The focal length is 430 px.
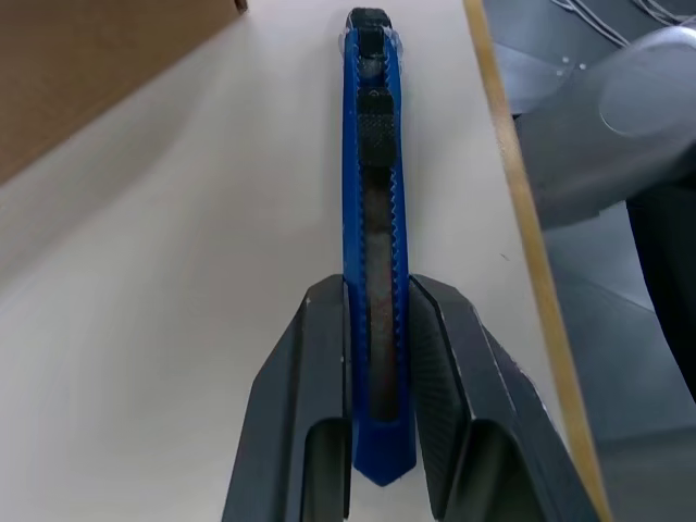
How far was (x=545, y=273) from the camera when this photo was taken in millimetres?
109

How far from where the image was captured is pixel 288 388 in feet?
0.210

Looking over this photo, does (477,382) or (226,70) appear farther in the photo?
(226,70)

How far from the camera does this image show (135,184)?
12.6 centimetres

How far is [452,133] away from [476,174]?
1.5 cm

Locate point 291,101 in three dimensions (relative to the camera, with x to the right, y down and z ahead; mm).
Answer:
(-17, -48, 128)

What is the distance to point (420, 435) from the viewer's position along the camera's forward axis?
78 mm

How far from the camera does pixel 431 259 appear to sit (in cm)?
11.1

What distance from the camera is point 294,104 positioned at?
0.127m

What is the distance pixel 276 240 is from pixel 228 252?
13mm

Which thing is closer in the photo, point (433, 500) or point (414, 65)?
point (433, 500)

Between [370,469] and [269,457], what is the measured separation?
3.4cm

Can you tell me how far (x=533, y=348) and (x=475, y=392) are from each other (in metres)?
0.050

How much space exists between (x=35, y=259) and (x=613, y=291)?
0.913 meters

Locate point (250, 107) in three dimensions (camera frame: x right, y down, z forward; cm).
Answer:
(-3.0, -4.7, 12.9)

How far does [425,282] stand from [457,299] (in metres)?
0.013

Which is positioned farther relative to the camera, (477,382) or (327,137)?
(327,137)

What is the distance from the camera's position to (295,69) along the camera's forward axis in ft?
0.433

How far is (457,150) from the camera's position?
120mm

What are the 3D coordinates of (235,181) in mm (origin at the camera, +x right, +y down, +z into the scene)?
(-32, -23, 121)

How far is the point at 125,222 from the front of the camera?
123 millimetres
